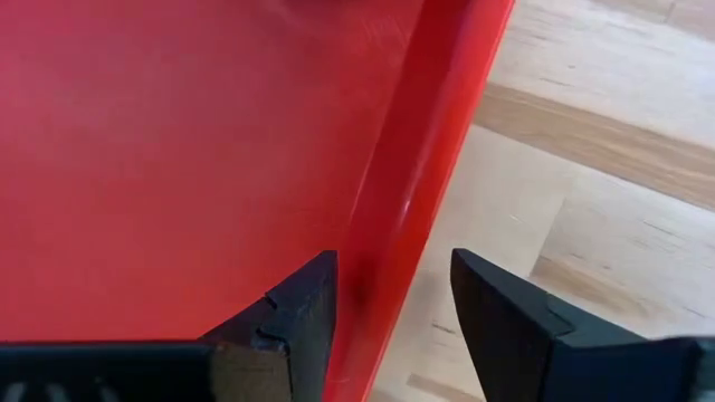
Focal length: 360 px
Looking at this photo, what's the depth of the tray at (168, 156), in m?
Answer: ~0.13 m
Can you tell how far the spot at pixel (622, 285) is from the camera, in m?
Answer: ~0.12 m
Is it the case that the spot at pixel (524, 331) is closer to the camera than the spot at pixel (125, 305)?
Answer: Yes
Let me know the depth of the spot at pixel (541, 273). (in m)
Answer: ~0.12 m
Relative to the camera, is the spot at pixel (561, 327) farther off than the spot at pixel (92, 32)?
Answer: No
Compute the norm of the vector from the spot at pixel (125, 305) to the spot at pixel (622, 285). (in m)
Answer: ~0.17 m
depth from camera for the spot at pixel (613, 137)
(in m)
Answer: ~0.11 m
